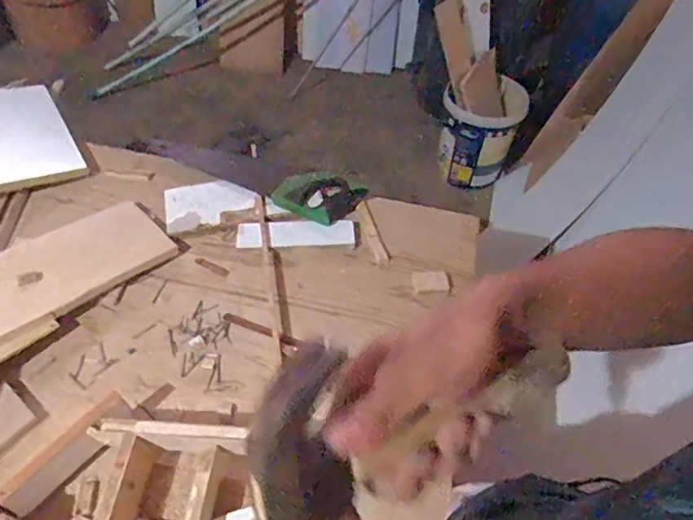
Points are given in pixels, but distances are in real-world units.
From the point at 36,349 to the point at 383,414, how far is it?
2.298 feet

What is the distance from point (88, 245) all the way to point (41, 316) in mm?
134

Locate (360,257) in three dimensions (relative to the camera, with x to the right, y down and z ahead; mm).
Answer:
(26, -5, 928)

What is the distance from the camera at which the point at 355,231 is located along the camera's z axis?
0.952 m

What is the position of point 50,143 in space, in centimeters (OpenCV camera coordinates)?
(-61.0, -24.2, 106.8)

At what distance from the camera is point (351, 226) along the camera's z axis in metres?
0.957

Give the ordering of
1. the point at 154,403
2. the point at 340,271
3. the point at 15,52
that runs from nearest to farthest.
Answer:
the point at 154,403, the point at 340,271, the point at 15,52

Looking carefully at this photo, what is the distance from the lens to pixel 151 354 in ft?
2.591

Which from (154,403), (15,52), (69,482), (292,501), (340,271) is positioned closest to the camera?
(292,501)

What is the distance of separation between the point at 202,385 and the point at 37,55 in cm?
212.0

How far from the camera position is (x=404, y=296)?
2.860 ft

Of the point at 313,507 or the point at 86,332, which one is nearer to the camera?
the point at 313,507

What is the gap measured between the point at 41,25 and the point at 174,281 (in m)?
1.830

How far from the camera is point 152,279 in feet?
2.792

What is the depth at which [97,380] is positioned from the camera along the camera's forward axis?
2.499 feet

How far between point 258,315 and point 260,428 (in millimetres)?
591

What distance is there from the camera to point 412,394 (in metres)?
0.277

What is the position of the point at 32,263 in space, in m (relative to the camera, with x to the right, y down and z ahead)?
(-0.499, 0.006, 0.821)

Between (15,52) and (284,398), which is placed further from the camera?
(15,52)

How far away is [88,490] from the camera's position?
658 millimetres

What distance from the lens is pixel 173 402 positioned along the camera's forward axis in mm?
738

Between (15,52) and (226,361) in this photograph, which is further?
(15,52)

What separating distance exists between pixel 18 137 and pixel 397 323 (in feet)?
2.877
